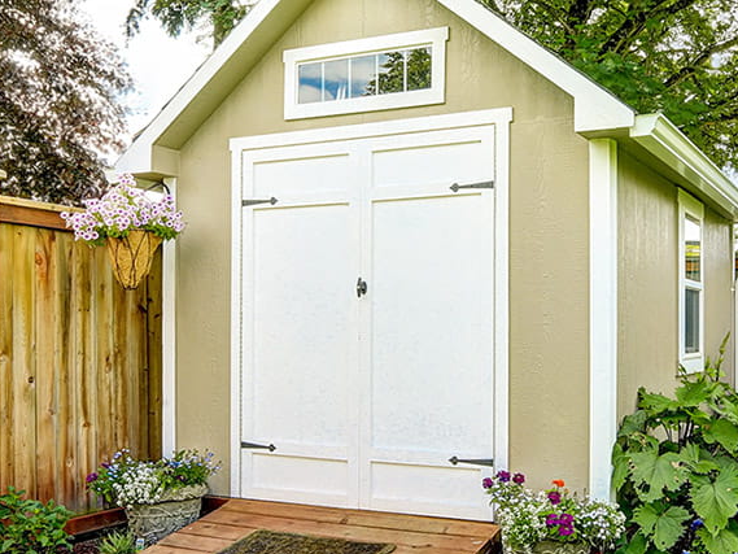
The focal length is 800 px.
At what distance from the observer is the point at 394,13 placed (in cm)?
492

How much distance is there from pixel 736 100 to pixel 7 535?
8.73 meters

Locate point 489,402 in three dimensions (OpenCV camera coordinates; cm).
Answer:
(70, 72, 446)

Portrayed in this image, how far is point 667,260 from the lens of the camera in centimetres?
551

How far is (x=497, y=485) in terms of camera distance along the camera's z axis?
408cm

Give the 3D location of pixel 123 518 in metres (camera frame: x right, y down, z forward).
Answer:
(-1.58, 1.59, 5.34)

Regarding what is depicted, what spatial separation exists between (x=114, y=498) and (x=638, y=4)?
719cm

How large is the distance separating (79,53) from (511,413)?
275 inches

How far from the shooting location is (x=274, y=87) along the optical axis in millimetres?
5280

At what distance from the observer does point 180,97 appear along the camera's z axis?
5329 mm

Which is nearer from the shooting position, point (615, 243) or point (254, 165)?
point (615, 243)

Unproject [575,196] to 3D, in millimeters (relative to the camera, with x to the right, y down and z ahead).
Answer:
(1136, -427, 4319)

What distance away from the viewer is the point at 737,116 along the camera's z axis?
9.16 meters

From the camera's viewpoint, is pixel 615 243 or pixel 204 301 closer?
pixel 615 243

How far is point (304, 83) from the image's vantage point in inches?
204

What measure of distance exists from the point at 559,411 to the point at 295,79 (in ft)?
8.64

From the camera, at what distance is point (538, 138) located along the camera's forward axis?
175 inches

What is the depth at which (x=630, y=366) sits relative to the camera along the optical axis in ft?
15.4

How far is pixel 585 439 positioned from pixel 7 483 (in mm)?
3274

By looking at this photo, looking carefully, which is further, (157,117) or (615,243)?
(157,117)

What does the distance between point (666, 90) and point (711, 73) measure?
68.2 inches
